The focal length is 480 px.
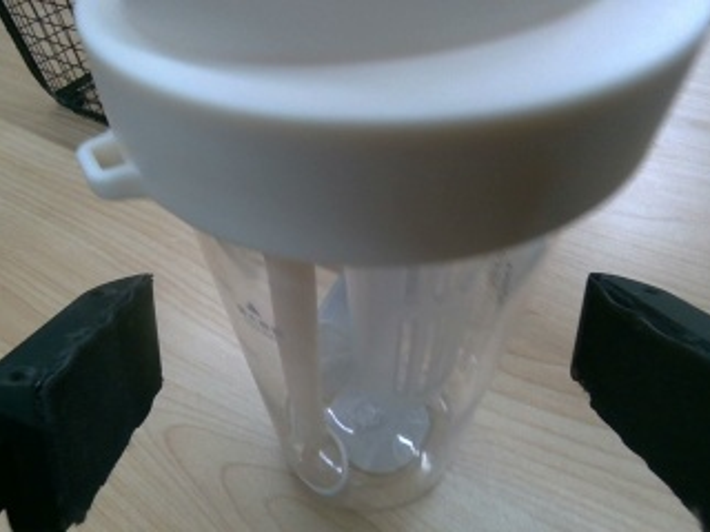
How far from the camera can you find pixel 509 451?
18.8 centimetres

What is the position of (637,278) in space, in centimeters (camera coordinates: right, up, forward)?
(13.5, -0.6, 23.9)

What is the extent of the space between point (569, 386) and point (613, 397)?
0.136m

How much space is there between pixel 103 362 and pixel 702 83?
16.43 inches

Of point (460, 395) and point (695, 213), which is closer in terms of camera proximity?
point (460, 395)

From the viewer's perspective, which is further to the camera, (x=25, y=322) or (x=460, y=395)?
(x=25, y=322)

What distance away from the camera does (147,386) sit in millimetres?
81

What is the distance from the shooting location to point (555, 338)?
0.219 m

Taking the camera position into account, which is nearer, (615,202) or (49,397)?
(49,397)

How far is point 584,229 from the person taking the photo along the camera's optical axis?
0.260 metres

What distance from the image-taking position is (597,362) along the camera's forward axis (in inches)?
3.24

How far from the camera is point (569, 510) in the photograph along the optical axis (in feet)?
0.572

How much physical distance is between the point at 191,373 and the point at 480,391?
122mm

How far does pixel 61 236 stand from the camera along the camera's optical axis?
0.864 feet

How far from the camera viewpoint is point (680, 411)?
6.9cm

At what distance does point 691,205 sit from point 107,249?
0.318 metres

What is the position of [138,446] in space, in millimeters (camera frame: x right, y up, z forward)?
(-86, -72, 187)
